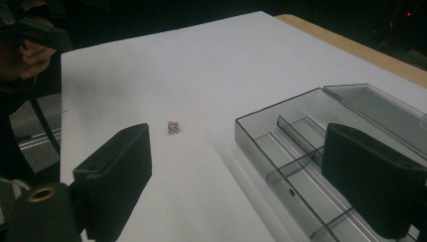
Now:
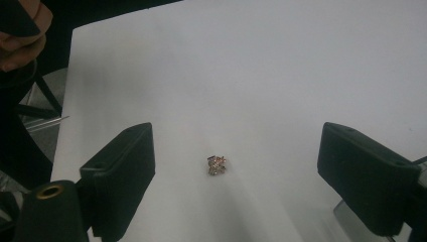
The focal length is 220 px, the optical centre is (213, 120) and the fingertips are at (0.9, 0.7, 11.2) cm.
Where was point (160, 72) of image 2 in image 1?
[135, 81]
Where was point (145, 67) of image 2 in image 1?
[123, 78]
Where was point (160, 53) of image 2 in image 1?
[134, 69]
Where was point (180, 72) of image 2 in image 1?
[149, 80]
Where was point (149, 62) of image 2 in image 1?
[126, 75]
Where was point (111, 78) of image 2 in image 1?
[98, 86]
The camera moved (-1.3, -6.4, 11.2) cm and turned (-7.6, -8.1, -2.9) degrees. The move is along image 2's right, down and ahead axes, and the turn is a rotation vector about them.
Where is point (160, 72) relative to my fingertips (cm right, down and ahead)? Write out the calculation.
Same point in image 1: (135, 81)
Lens distortion: small
Corrected for the turn = (135, 81) rotated by (7.6, 8.1, 2.9) degrees = (169, 49)
Shift in y = 49 − 72 = -23 px
Pixels from centre = 49 − 120 = -71 px
Depth = (focal length × move down − pixels from centre × move ahead) / shift = (220 × (-6.4) − (-71) × 11.2) / (-23) = (-1408 − (-795.2)) / (-23) = -612.8 / (-23) = 26.6 cm
Right of the camera = (x − centre x) × depth / focal length = (160 − 213) × 26.6 / 220 = -6.4 cm
Down from the camera = (y − centre y) × depth / focal length = (72 − 120) × 26.6 / 220 = -5.8 cm
Offset = (right, down, depth) − fingertips = (-6.4, -5.8, 26.6) − (0.9, 0.7, 11.2) = (-7.3, -6.5, 15.4) cm
Would closing now pinch that exact spot? no
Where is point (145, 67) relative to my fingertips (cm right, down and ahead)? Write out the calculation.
Same point in image 1: (123, 78)
Lens distortion: small
Corrected for the turn = (123, 78) rotated by (7.6, 8.1, 2.9) degrees = (158, 46)
Shift in y = 46 − 67 = -21 px
Pixels from centre = 46 − 120 = -74 px
Depth = (focal length × move down − pixels from centre × move ahead) / shift = (220 × (-6.4) − (-74) × 11.2) / (-21) = (-1408 − (-828.8)) / (-21) = -579.2 / (-21) = 27.6 cm
Right of the camera = (x − centre x) × depth / focal length = (145 − 213) × 27.6 / 220 = -8.5 cm
Down from the camera = (y − centre y) × depth / focal length = (67 − 120) × 27.6 / 220 = -6.6 cm
Offset = (right, down, depth) − fingertips = (-8.5, -6.6, 27.6) − (0.9, 0.7, 11.2) = (-9.4, -7.3, 16.4) cm
Would closing now pinch that exact spot? no
